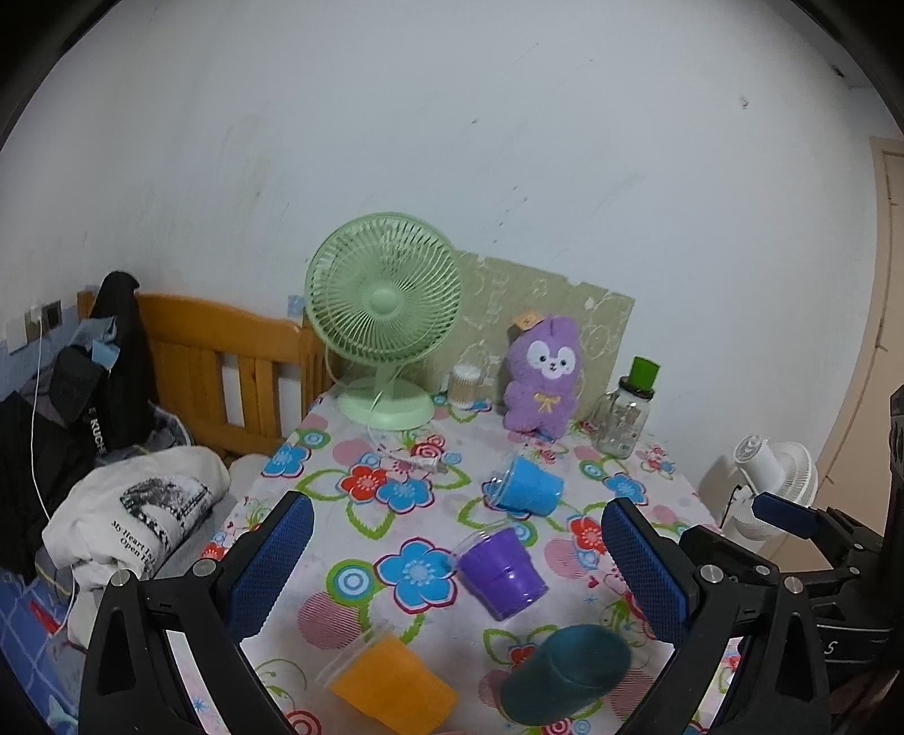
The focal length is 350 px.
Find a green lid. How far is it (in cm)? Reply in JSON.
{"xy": [644, 371], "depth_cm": 53.8}
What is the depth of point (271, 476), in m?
0.388
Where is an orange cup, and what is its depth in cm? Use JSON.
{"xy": [381, 677], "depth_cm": 16.0}
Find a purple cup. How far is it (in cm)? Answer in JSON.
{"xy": [497, 573], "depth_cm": 27.2}
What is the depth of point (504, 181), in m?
0.536
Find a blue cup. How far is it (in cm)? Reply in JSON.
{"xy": [522, 488], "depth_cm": 39.8}
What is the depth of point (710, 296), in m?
0.598
